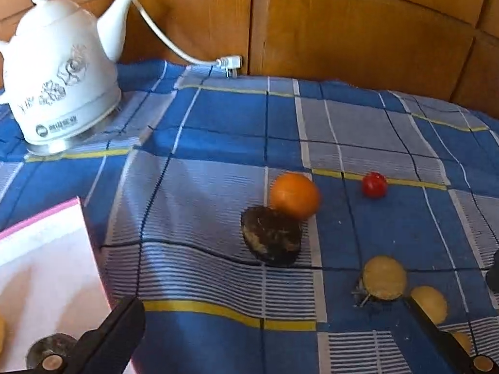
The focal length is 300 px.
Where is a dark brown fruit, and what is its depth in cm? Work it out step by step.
Position in the image: (271, 233)
Opposite edges: (241, 232), (300, 240)
Span in pixels = √((300 − 241)² + (240 − 232)²) = 60 px
Actual span ≈ 4.3 cm
Depth = focal length × actual span / span in pixels = 300 × 4.3 / 60 = 21.5 cm
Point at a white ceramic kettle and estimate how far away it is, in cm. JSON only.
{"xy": [61, 87], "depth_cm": 23.9}
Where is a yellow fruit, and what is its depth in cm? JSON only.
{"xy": [428, 297], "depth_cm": 18.4}
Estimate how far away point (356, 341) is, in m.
0.183
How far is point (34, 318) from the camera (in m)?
0.160
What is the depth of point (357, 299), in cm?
19.9
